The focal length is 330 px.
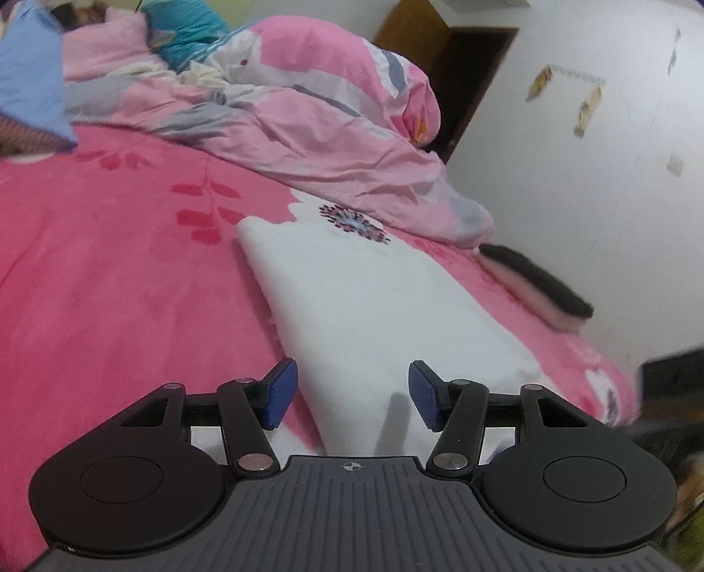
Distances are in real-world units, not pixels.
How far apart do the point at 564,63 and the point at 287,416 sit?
7.780ft

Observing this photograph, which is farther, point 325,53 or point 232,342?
point 325,53

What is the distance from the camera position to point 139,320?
16.2cm

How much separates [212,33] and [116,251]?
953 millimetres

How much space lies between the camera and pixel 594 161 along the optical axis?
1290 mm

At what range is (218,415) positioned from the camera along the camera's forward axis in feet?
0.29

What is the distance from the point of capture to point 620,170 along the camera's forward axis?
3.819ft

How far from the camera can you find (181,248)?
0.25 metres

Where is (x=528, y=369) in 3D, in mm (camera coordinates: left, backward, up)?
(-153, -253, -68)

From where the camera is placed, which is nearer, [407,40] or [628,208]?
[628,208]

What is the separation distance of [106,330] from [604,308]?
5.561 feet

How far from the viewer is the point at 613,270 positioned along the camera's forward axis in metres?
1.20

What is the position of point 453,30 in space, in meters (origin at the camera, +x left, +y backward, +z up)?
(-0.903, -2.174, 2.333)

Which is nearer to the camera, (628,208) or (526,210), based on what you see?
(628,208)

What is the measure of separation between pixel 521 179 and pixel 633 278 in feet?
2.86

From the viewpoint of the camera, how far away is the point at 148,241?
231 millimetres

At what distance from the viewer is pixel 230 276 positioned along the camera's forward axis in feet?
0.82
